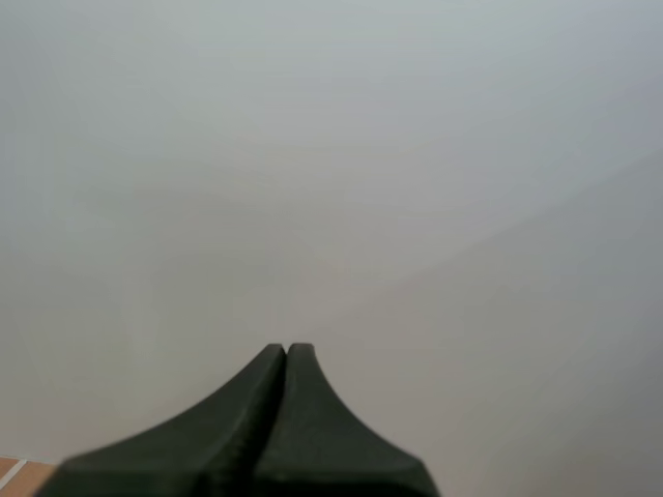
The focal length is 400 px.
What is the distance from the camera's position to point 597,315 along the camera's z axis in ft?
1.305

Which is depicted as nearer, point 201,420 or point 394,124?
point 201,420

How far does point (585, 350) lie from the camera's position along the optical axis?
0.416 m

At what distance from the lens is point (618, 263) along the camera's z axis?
37.3cm

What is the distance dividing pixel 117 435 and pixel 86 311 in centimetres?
19.9

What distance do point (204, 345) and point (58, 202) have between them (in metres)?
0.214

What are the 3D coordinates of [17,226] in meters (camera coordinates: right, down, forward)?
(-0.338, -0.028, 0.423)

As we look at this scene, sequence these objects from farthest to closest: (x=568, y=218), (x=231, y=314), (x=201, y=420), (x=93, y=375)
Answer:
1. (x=93, y=375)
2. (x=231, y=314)
3. (x=568, y=218)
4. (x=201, y=420)

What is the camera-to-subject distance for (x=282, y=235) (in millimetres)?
395

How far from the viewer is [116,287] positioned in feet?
1.449

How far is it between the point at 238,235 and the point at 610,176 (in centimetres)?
34.1

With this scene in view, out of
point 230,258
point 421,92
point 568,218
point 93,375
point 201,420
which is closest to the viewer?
point 201,420

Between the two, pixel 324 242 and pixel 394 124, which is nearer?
pixel 394 124

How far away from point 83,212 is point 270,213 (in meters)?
0.198

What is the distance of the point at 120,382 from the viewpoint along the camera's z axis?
19.74 inches

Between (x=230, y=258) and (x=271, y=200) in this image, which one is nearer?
(x=271, y=200)

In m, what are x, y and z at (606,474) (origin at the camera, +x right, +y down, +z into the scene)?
(0.333, 0.272, 0.486)

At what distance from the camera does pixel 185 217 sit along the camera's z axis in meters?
0.398

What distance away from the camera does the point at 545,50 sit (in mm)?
307

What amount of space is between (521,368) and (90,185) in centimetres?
48.6

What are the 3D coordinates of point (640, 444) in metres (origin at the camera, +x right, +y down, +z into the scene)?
(0.356, 0.223, 0.462)

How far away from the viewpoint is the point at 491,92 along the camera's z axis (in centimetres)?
32.4

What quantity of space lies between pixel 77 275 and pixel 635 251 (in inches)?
22.37
